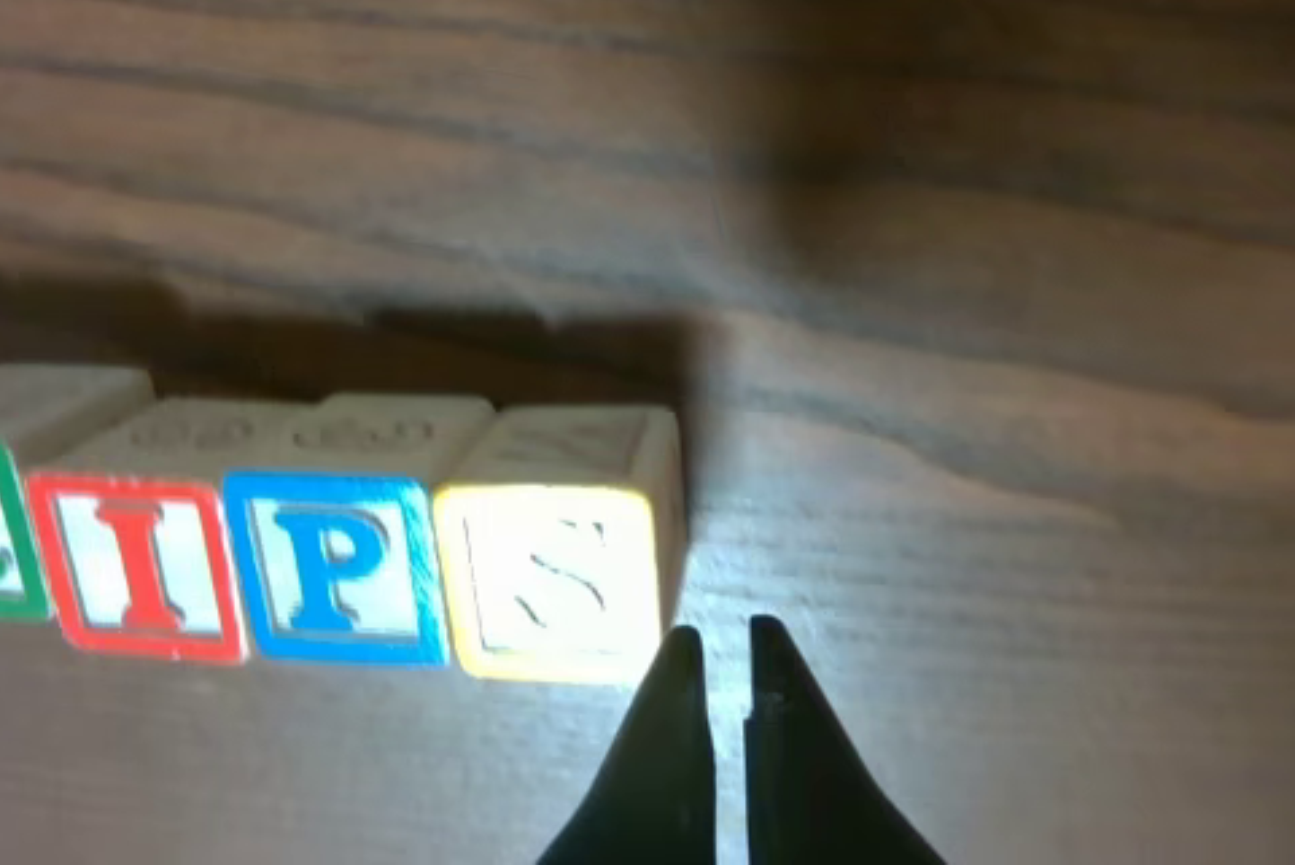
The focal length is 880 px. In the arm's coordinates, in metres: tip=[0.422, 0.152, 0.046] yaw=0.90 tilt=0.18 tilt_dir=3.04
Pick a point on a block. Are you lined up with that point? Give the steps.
Block: pixel (561, 499)
Spot straight below the gripper: (731, 497)
Offset right in the image ≈ -0.021 m
Offset up in the image ≈ 0.012 m
Image right, in the arm's axes = (cos(yaw), sin(yaw)) = (cos(0.90), sin(0.90)) = (0.622, 0.783)
Image up, in the arm's axes = (-sin(yaw), cos(yaw)) = (-0.783, 0.622)
Move = offset right · image right + offset up · image up = -0.021 · (0.622, 0.783) + 0.012 · (-0.783, 0.622) = (-0.022, -0.009) m
Target = tip + move = (0.422, 0.152) + (-0.022, -0.009) = (0.400, 0.143) m
Distance to move = √((-0.022)² + (-0.009)²) = 0.024 m
Lined up (within 0.02 m)? 0.024 ≥ 0.02, so no
